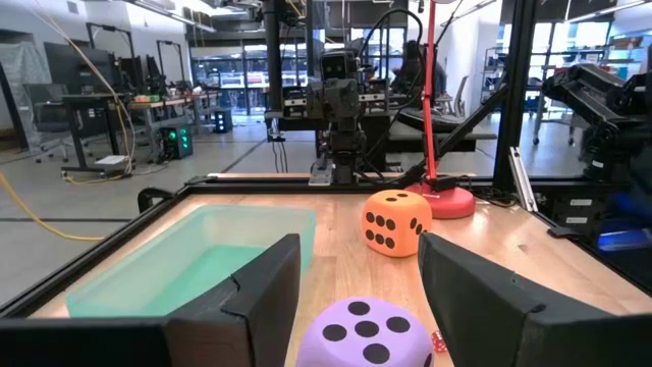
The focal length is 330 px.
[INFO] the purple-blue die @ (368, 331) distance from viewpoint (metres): 0.2
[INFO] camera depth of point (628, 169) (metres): 0.7
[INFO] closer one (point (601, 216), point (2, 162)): point (601, 216)
